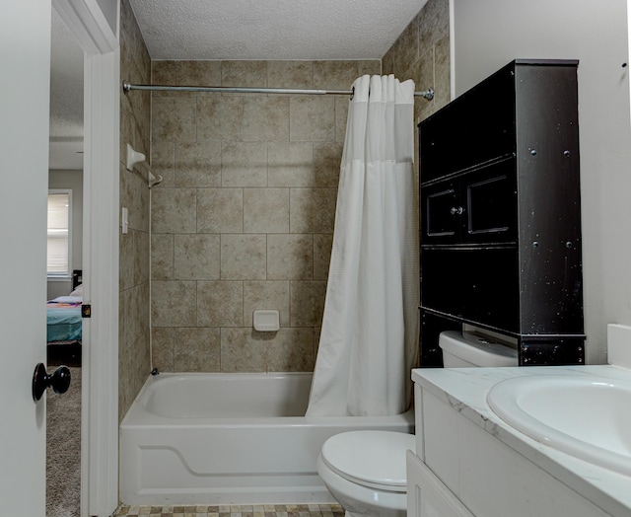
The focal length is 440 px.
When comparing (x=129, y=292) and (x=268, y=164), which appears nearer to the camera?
(x=129, y=292)

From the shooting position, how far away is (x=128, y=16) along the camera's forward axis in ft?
7.24

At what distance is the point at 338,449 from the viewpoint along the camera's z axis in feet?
5.41

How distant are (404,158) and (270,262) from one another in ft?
3.89

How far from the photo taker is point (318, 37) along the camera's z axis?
2.63m

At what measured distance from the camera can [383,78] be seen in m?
2.19

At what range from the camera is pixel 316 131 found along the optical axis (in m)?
2.95

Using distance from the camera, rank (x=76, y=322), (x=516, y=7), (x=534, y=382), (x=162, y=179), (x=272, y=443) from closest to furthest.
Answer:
(x=534, y=382)
(x=516, y=7)
(x=272, y=443)
(x=162, y=179)
(x=76, y=322)

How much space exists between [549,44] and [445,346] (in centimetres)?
107

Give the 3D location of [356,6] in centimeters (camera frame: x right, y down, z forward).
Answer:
(21, -131, 230)

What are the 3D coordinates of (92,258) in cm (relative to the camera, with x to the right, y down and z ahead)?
(-94, 0, 187)

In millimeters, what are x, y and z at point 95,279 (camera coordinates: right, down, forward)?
(-932, 90, 1870)

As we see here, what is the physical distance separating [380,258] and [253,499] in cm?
128

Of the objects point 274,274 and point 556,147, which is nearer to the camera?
point 556,147

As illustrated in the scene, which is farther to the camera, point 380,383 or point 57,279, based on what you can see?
point 57,279

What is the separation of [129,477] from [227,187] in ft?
5.68

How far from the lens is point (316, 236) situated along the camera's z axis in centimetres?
296

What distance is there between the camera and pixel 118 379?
2008 millimetres

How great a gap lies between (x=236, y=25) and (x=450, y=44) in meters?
1.18

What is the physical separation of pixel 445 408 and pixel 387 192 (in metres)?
1.38

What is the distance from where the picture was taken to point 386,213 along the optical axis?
2.14 m

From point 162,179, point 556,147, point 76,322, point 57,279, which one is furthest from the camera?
point 57,279

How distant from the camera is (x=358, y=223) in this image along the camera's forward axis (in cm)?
215
